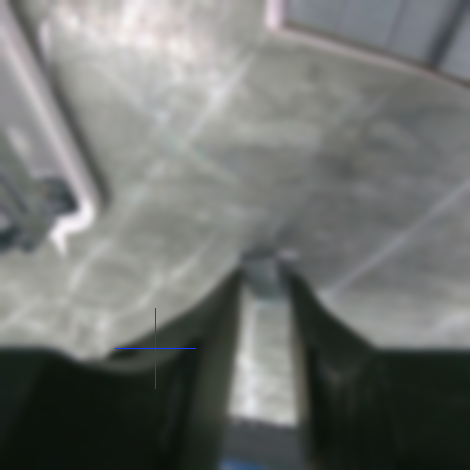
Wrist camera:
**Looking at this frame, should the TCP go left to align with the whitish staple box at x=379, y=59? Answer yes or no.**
no

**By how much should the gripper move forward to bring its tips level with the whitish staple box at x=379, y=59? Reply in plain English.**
The forward offset of the whitish staple box at x=379, y=59 from the gripper's fingertips along the gripper's pointing direction is 0.3 inches.

